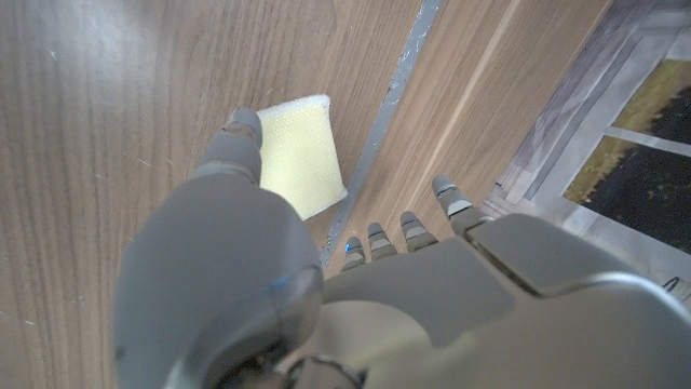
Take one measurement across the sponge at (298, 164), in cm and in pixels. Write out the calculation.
Actual size: about 10.0 cm
Opposite edges: (287, 102), (308, 218)
Size in pixels = sqrt((308 - 287)^2 + (218 - 102)^2) = 118 px
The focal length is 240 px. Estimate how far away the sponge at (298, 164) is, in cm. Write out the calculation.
Distance from the camera = focal length * actual size / size in pixels = 240 * 10.0 / 118 = 20.3 cm
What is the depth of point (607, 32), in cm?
31.5
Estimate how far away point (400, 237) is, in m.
0.349
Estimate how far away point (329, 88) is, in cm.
20.4
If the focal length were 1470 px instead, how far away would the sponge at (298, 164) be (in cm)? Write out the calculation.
Distance from the camera = focal length * actual size / size in pixels = 1470 * 10.0 / 118 = 124.6 cm
